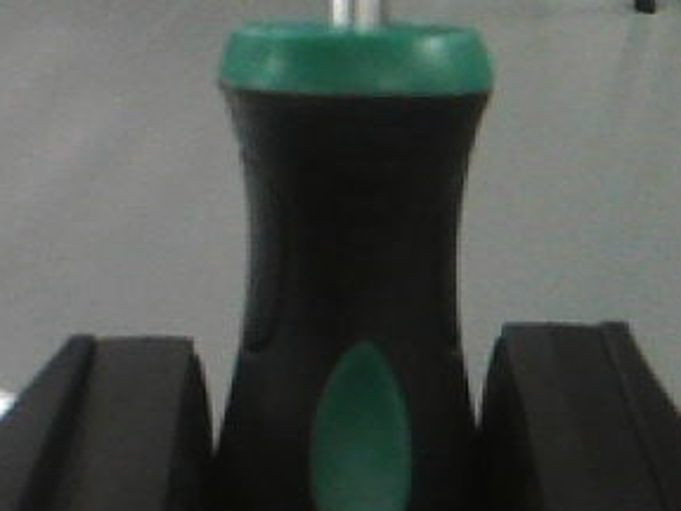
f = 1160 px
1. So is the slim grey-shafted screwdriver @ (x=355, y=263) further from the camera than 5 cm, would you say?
Yes
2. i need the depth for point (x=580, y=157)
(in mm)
That's 1917 mm.
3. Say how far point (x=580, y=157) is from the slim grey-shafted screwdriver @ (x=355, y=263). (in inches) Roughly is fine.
Approximately 73 in.
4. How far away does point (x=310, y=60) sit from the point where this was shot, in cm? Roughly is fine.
Maybe 10 cm.
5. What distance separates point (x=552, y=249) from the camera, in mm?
Somewhere near 1755 mm.
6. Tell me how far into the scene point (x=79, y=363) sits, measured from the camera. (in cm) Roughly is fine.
Approximately 10 cm.
